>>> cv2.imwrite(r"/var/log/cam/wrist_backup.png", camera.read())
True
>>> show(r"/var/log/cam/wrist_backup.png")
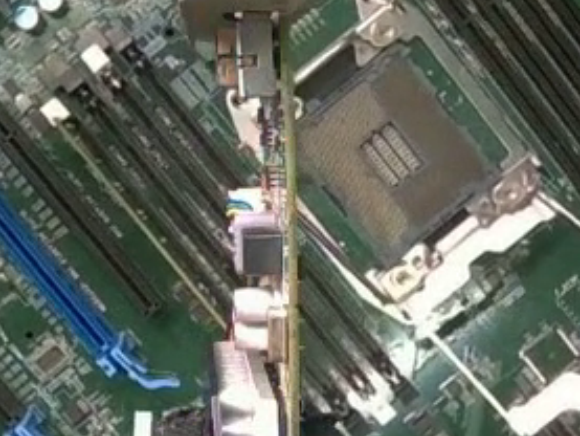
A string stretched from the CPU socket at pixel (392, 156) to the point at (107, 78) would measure 0.099 m.
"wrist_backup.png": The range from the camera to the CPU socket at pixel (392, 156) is 0.286 m.
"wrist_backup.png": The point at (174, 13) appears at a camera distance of 0.273 m.
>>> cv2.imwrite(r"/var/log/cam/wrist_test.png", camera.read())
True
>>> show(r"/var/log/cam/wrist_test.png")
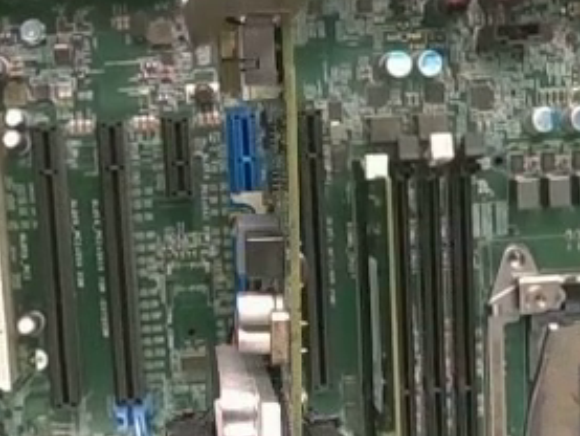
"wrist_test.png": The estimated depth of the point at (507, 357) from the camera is 0.281 m.
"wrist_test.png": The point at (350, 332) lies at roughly 0.272 m from the camera.
